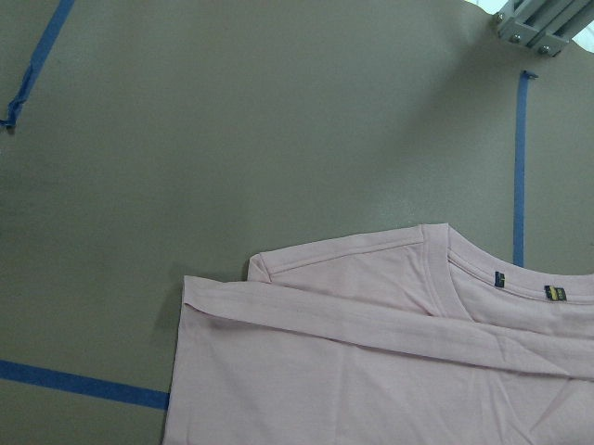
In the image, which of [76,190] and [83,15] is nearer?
[76,190]

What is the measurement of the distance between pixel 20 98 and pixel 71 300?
0.492 feet

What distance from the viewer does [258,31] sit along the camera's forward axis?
1.199 feet

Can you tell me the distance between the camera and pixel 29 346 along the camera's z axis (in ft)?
0.850

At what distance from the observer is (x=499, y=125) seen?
393mm

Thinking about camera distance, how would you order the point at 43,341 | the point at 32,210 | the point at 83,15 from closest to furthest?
the point at 43,341, the point at 32,210, the point at 83,15

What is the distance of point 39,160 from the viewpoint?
293mm

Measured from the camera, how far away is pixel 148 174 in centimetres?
30.7

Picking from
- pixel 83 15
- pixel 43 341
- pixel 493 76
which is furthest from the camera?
pixel 493 76

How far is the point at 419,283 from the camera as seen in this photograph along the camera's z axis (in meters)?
0.328

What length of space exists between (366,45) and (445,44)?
0.082m

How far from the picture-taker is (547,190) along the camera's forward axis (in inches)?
15.05

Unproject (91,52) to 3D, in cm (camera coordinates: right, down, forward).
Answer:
(-15.6, -13.1, 32.5)

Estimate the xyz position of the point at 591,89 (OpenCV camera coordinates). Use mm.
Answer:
(297, -137, 433)

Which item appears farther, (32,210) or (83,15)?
(83,15)

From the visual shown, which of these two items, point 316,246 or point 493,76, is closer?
point 316,246

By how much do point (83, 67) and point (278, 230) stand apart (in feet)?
0.621

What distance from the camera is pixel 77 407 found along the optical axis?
255 mm

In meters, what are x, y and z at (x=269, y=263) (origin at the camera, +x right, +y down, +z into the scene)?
(-0.020, 0.027, 0.305)

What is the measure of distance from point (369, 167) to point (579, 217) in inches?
7.80

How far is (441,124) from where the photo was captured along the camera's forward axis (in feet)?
1.242

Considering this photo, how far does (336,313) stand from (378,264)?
0.051 m
